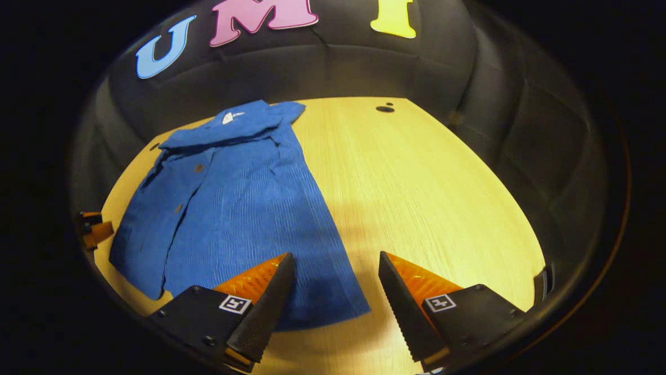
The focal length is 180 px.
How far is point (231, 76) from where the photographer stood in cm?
43.2

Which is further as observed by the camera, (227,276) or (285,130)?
(285,130)

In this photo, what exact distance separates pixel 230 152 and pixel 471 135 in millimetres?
813

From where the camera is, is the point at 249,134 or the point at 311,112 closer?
the point at 249,134

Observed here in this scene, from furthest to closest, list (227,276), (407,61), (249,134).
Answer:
(407,61) > (249,134) > (227,276)

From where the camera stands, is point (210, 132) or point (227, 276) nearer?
point (227, 276)

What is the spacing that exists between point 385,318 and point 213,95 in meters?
0.804

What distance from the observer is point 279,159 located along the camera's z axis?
27.7 cm

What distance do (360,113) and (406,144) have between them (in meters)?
0.192

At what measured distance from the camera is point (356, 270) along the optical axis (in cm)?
15.2

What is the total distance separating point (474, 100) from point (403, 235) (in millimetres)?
715

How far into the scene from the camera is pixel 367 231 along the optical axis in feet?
0.601

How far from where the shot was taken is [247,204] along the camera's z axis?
21.5 cm

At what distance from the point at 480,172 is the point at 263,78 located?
66.6 cm

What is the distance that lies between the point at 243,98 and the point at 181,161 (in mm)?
369

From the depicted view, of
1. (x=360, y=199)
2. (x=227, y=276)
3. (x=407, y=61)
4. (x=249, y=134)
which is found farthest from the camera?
(x=407, y=61)

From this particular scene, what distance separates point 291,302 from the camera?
0.129 meters

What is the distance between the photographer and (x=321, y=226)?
0.189 metres

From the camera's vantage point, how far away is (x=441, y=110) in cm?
58.3

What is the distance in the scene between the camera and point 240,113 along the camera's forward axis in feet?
1.515

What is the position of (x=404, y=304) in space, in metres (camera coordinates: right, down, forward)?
(0.040, 0.075, 0.076)

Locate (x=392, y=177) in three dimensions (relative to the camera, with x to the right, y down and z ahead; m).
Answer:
(0.083, -0.015, 0.242)

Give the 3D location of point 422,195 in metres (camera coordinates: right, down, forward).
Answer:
(0.117, 0.012, 0.214)
